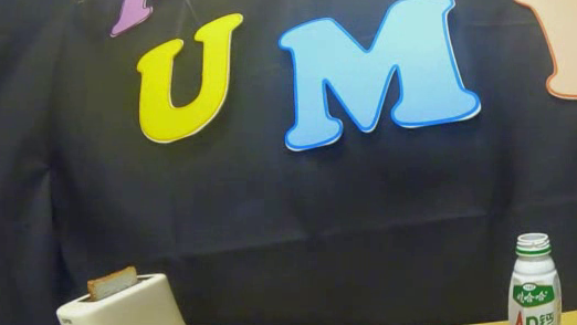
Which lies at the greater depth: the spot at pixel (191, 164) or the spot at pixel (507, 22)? spot at pixel (191, 164)
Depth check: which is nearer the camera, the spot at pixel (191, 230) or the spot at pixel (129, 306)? spot at pixel (129, 306)
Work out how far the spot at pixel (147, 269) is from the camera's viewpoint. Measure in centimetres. 78.4
